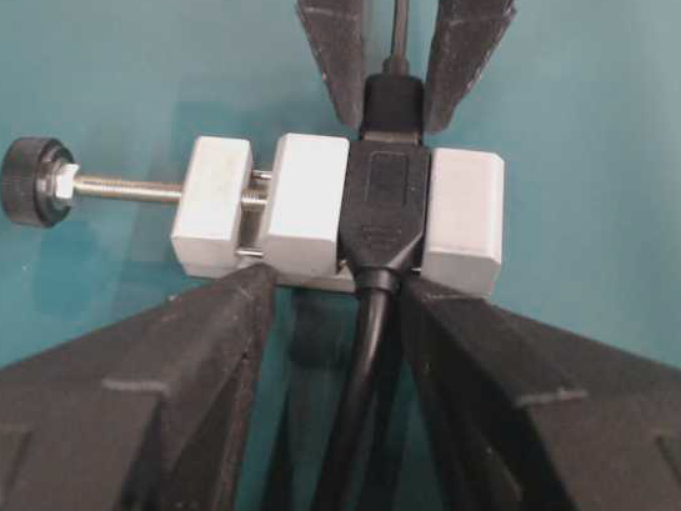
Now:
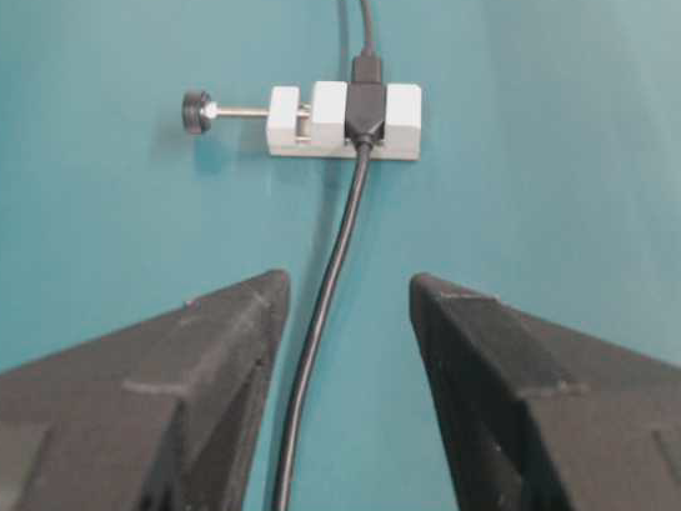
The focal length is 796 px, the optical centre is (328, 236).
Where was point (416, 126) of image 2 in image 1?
[491, 257]
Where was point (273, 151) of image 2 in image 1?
[189, 270]
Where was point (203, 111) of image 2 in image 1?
[44, 185]
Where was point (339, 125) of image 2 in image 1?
[326, 243]
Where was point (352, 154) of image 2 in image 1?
[352, 290]
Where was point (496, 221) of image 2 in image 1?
hidden
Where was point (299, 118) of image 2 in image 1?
[245, 211]
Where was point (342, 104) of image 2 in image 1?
[337, 194]
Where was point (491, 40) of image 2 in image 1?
[624, 41]
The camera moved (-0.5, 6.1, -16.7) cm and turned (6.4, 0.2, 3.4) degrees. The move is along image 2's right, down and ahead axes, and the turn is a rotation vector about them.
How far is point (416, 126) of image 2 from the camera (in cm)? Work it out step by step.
Same point in image 1: (491, 257)
Lens distortion: small
Without the rotation = (491, 257) rotated by (-6.4, -0.2, -3.4) degrees = (493, 337)
Disparity in y = 337 - 126 = 211 px
Pixels from centre = 337 - 236 = 101 px
Depth = (focal length × move down - pixels from centre × move ahead) / disparity = (796 × 6.1 - 101 × (-16.7)) / 211 = (4855.6 - (-1686.7)) / 211 = 6542.3 / 211 = 31.0 cm
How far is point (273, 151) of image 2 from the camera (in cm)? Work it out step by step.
Same point in image 1: (189, 270)
Lens distortion: small
Without the rotation = (189, 270) rotated by (-6.4, -0.2, -3.4) degrees = (189, 368)
Disparity in y = 368 - 151 = 217 px
Pixels from centre = 368 - 236 = 132 px
Depth = (focal length × move down - pixels from centre × move ahead) / disparity = (796 × 6.1 - 132 × (-16.7)) / 217 = (4855.6 - (-2204.4)) / 217 = 7060 / 217 = 32.5 cm
